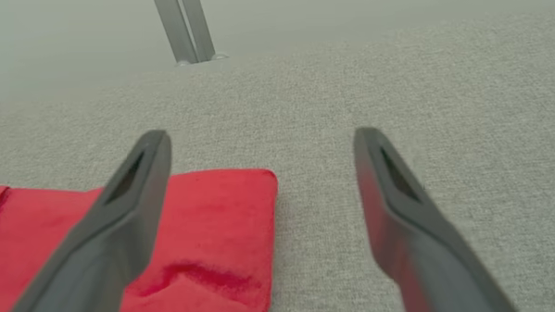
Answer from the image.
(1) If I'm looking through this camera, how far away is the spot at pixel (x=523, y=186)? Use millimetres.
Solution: roughly 256 millimetres
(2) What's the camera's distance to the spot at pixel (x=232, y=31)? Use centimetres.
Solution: roughly 78.4 centimetres
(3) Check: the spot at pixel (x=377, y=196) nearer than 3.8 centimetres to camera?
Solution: nope
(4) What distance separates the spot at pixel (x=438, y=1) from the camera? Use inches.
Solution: roughly 29.3 inches
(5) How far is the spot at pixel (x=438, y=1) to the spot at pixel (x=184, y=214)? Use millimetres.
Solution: roughly 656 millimetres
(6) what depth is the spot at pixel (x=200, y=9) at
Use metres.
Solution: roughly 0.760 metres
